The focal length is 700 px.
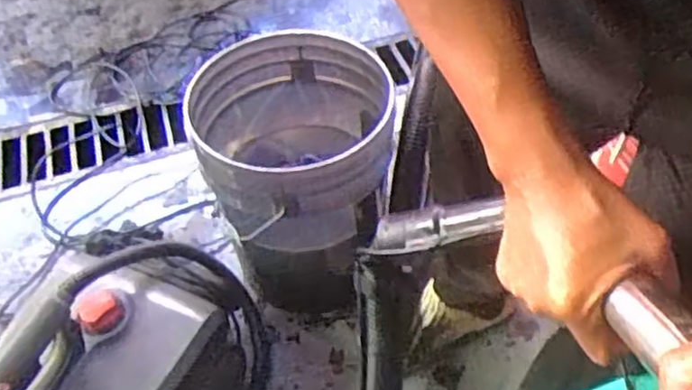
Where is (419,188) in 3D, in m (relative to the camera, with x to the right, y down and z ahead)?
(0.106, -0.010, 1.012)

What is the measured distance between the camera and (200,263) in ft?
3.910

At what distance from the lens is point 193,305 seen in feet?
3.397

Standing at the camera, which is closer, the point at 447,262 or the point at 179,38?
the point at 447,262

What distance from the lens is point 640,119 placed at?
53.8cm

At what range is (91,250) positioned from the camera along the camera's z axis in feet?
4.422

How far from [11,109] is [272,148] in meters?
0.698

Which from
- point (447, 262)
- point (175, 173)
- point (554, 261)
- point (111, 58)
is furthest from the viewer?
point (111, 58)

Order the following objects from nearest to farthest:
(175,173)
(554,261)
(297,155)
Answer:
1. (554,261)
2. (297,155)
3. (175,173)

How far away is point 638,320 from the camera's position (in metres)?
0.407

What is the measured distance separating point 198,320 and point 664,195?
0.674 metres

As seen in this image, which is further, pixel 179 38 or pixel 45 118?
pixel 179 38

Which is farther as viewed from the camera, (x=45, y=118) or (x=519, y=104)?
(x=45, y=118)

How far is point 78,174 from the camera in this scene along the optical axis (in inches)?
58.64

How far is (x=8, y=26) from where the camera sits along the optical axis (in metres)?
1.807

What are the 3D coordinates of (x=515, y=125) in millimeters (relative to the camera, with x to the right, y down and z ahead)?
(108, -44, 443)

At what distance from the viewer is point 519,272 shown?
457 millimetres

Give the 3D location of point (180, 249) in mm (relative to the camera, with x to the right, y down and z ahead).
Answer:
(-288, 95, 1239)

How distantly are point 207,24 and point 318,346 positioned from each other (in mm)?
965

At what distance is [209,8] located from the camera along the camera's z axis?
1869 mm

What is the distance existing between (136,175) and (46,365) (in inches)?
25.78

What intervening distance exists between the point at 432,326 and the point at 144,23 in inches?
44.89

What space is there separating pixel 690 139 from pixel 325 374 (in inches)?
31.79
